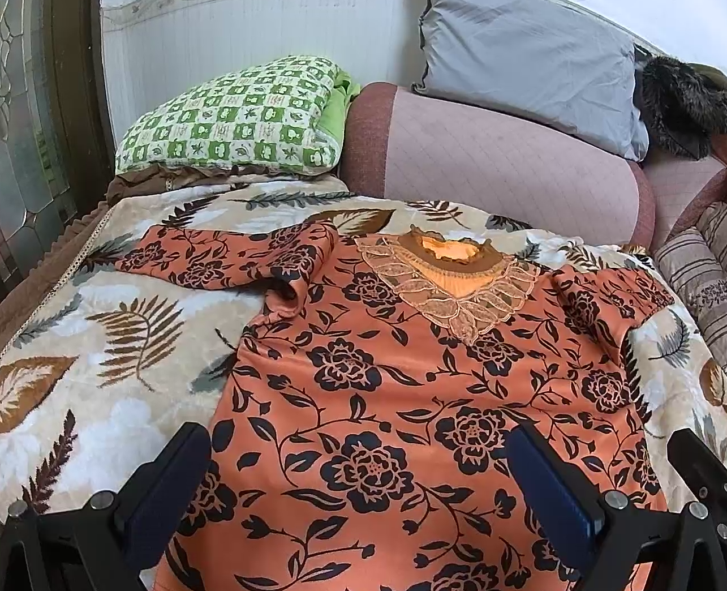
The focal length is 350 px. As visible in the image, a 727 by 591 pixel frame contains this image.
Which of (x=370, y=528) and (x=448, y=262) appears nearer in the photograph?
(x=370, y=528)

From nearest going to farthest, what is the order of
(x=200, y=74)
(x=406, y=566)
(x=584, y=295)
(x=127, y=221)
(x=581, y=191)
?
(x=406, y=566)
(x=584, y=295)
(x=127, y=221)
(x=581, y=191)
(x=200, y=74)

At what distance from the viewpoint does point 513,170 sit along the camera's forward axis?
650 mm

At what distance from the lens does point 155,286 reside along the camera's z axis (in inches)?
16.68

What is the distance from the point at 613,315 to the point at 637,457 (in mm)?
199

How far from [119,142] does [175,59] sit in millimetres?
339

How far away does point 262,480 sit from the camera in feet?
0.81

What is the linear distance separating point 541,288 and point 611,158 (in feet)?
1.68

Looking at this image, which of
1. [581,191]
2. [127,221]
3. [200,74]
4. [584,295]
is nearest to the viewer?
[584,295]

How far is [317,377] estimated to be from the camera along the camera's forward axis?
0.34 metres

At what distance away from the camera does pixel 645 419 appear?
1.040ft

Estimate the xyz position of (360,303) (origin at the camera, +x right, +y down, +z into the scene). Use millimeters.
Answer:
(-4, 9, 429)

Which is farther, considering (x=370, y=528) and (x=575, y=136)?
(x=575, y=136)

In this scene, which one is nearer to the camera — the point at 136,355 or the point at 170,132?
the point at 136,355

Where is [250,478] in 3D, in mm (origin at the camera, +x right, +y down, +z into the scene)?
(-93, 148, 246)

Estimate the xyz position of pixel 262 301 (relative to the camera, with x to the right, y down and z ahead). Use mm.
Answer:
(-124, 6, 417)

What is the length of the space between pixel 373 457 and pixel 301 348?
14.4 centimetres

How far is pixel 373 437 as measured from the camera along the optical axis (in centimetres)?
28.2

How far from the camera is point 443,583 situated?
19.1 centimetres

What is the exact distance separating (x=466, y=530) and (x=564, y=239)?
60.1 centimetres

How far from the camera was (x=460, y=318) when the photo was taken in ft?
1.39

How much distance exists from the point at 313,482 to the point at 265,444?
54mm

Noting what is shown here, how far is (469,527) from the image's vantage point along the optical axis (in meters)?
0.23
